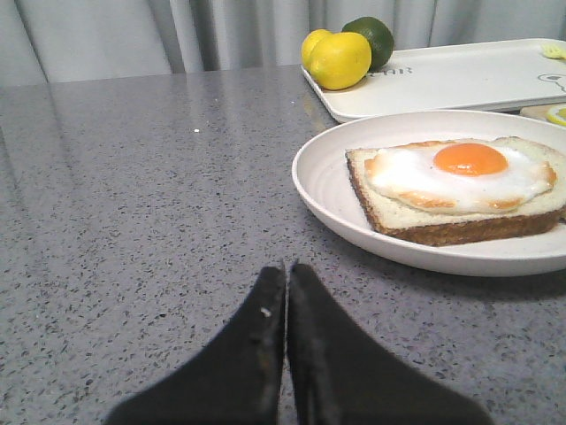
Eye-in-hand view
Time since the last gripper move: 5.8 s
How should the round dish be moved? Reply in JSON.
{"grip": "by the rim", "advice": "keep it level and move slowly so the food doesn't slide off"}
How much distance separates the camera from the sandwich at [460, 186]?
~24.5 cm
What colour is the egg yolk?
Orange
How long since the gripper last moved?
5.8 s
For this image, is the plate at [329, 189] less than 64 cm away from the camera?
yes
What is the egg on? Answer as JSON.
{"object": "egg", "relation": "on", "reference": "slice of bread"}
